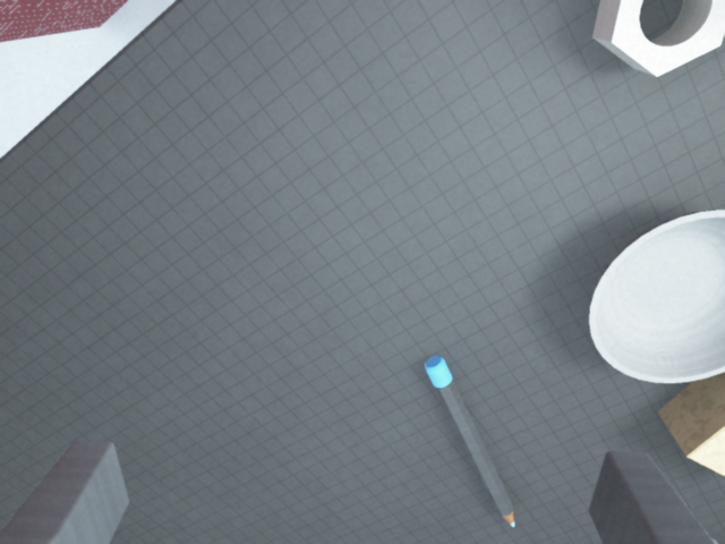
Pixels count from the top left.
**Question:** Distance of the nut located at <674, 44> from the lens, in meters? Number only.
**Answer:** 0.192

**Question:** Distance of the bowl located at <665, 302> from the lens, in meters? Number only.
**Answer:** 0.259

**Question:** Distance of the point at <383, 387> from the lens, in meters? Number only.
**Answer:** 0.296

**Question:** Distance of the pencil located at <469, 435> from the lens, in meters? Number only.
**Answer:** 0.298

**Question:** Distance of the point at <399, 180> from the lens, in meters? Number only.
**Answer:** 0.239

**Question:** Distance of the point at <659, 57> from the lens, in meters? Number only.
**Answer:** 0.192

